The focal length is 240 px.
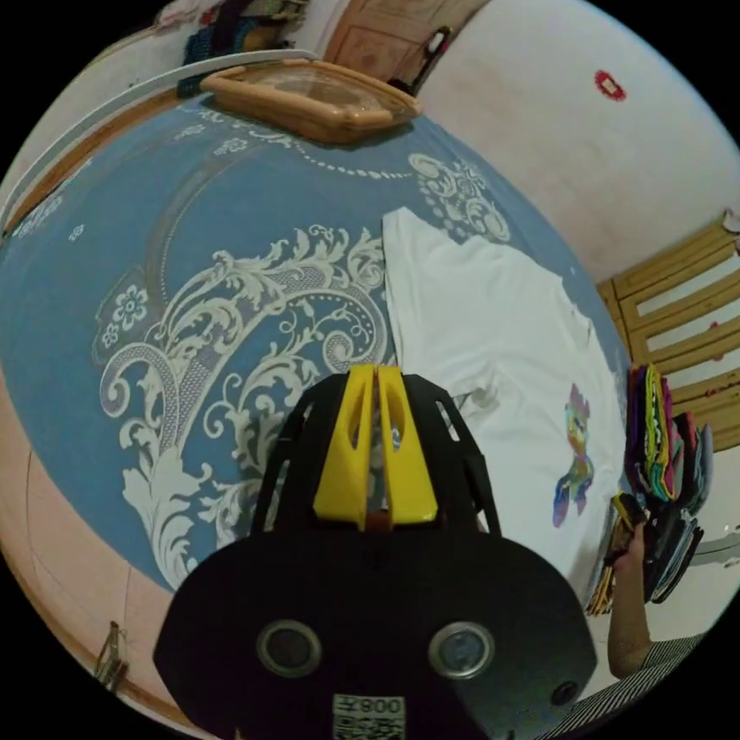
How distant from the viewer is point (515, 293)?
1.344 ft

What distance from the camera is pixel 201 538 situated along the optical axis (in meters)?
0.159

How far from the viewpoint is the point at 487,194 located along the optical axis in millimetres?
509

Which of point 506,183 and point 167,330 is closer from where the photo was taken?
point 167,330

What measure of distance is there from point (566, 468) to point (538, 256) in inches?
21.57

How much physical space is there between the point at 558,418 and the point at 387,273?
0.435 m

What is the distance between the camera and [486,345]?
34.4 centimetres

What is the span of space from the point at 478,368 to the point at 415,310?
0.410 ft

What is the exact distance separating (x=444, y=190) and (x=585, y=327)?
0.575m

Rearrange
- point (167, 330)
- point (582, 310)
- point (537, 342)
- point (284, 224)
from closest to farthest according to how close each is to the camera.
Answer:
point (167, 330) < point (284, 224) < point (537, 342) < point (582, 310)

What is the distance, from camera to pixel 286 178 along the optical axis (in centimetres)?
28.9

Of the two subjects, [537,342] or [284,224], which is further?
[537,342]

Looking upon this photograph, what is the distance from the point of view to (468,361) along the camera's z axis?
0.322 meters

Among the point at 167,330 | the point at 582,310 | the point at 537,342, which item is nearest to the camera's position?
the point at 167,330

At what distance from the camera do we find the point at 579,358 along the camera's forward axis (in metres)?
0.487

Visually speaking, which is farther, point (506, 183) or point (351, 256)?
point (506, 183)

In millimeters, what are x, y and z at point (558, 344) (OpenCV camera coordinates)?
(434, -63, 447)

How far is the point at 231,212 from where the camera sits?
246 millimetres

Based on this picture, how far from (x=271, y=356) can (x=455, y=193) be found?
538 millimetres

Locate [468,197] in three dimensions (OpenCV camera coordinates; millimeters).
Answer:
(235, -420, 463)

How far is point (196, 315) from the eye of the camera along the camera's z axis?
0.678 ft

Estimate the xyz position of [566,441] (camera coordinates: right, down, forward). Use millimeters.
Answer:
(414, 148, 387)

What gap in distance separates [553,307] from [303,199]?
58.3 centimetres
